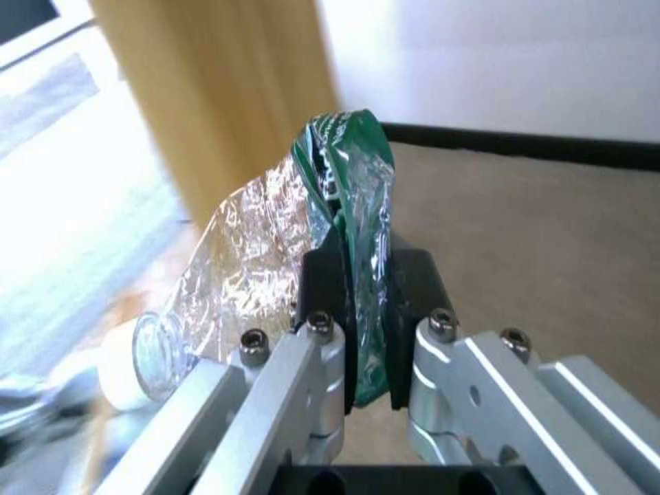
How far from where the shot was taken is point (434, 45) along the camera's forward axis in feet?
2.887

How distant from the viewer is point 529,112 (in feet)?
2.721

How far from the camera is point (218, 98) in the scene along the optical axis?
530 millimetres

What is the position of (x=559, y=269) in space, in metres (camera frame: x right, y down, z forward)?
(0.480, 0.034, 0.696)

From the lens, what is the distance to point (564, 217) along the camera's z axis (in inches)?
30.09

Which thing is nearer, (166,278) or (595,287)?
(595,287)

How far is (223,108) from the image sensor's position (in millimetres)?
540

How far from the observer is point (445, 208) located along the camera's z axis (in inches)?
34.87

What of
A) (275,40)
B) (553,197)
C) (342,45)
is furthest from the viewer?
(342,45)

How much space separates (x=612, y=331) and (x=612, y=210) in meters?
0.253

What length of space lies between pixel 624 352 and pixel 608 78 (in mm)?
434

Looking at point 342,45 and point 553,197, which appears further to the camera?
point 342,45

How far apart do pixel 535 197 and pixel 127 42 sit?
866 millimetres

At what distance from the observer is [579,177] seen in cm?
81.6

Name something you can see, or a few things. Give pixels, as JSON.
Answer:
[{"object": "bottle", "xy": [275, 240]}]

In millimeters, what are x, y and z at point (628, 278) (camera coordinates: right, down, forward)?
(577, 44, 643)

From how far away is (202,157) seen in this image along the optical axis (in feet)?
1.723

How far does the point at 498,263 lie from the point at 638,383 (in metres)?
0.279
